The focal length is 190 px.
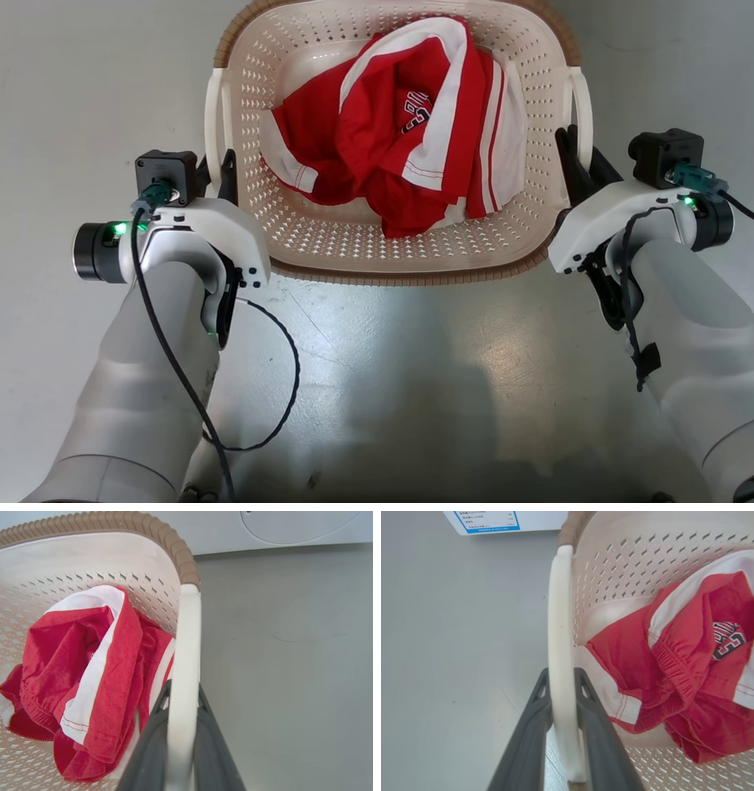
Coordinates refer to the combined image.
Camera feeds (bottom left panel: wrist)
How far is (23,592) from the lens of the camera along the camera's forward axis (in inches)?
6.82

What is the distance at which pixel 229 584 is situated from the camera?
9.80 inches

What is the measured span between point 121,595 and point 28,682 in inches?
4.45

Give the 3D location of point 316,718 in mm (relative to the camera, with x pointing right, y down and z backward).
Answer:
(137, 70, -204)

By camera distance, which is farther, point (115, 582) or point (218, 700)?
point (218, 700)

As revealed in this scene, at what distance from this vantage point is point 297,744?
20.3 centimetres

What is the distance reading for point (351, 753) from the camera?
7.47 inches

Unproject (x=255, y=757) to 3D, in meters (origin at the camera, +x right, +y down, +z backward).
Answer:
(0.074, 0.116, -0.209)

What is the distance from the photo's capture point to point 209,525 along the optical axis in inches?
6.55

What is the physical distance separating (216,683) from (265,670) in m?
0.06

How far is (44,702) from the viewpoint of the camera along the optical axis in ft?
0.55

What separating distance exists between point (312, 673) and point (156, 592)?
187mm

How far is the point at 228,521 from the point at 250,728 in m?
0.21

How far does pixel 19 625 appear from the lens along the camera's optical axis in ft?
0.66

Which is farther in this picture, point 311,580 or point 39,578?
point 311,580

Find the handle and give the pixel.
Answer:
[186,635]

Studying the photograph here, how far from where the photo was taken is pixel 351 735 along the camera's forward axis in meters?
0.19
